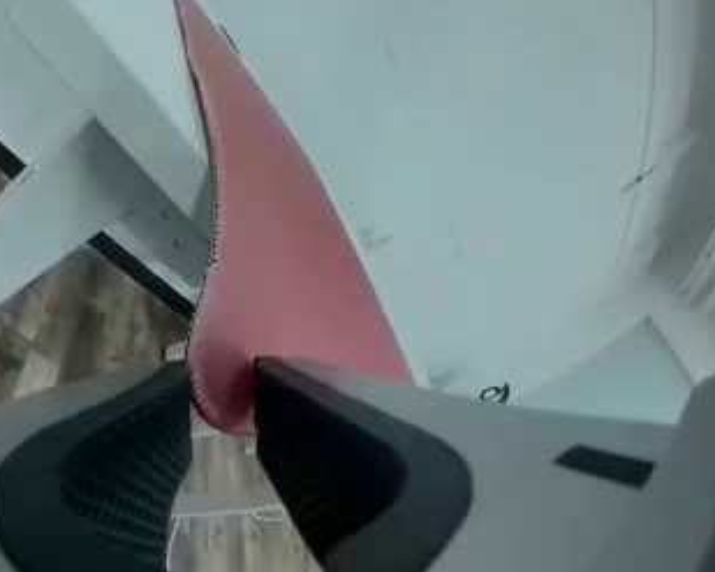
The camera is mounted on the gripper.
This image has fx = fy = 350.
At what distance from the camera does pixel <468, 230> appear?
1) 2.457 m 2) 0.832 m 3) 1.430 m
3)
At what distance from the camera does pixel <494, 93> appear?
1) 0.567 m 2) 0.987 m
2)
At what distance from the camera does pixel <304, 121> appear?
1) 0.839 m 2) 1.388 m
1)
